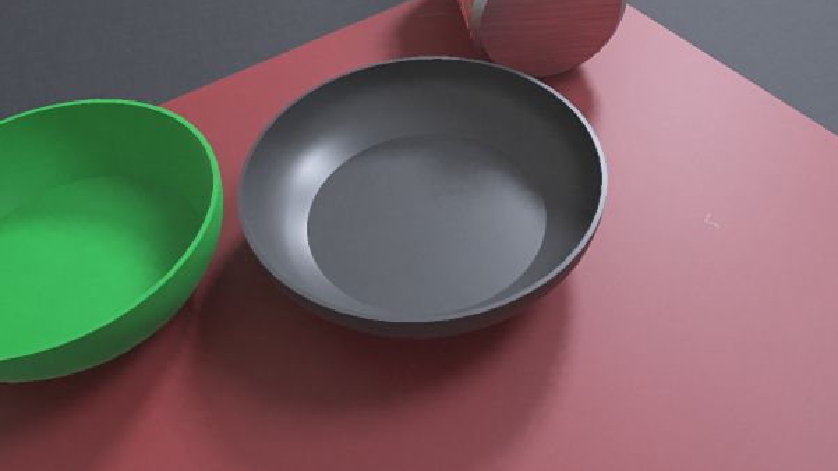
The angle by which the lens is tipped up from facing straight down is 40°.
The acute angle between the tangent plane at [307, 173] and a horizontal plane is 32°.
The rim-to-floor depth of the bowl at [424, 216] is 3 centimeters.
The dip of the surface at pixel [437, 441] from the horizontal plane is 0°.
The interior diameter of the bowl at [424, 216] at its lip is 13 centimeters.
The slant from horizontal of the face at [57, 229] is 0°.
